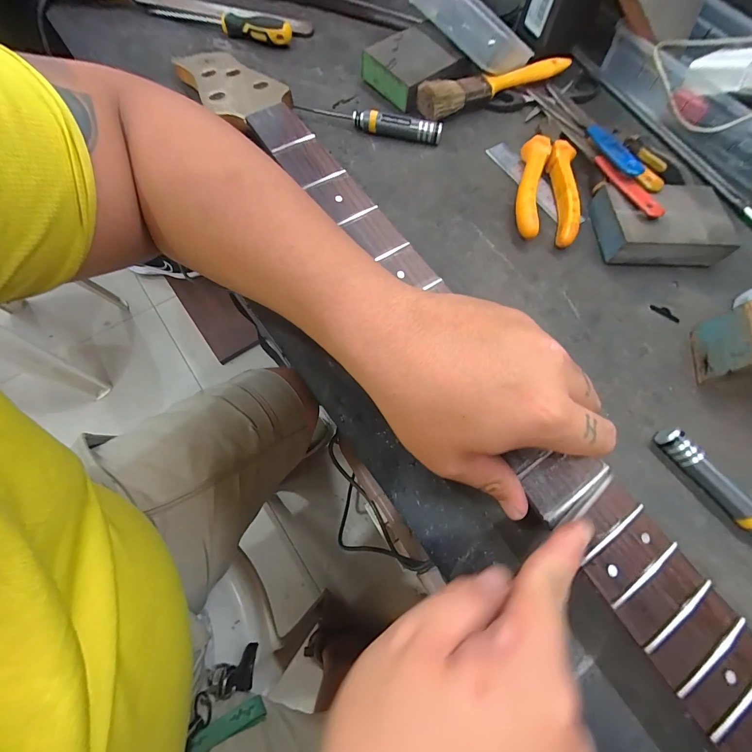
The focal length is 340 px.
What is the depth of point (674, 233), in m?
0.287
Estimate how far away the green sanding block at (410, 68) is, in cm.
35.9
